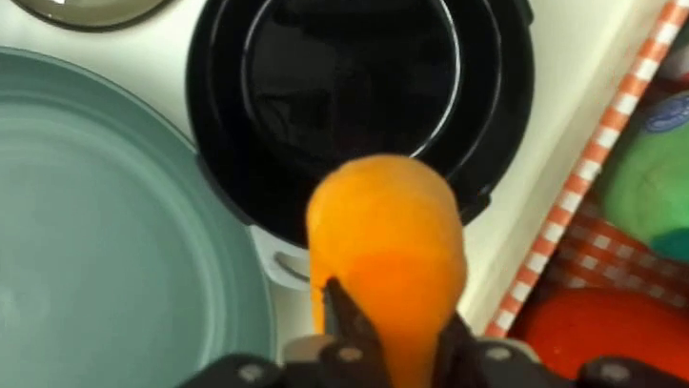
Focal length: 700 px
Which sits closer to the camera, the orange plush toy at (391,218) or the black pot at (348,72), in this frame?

the orange plush toy

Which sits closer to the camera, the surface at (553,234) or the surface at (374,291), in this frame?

the surface at (374,291)

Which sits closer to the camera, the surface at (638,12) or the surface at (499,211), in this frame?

the surface at (638,12)

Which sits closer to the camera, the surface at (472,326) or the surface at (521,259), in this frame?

the surface at (521,259)

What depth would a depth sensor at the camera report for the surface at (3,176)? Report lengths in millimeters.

322 mm

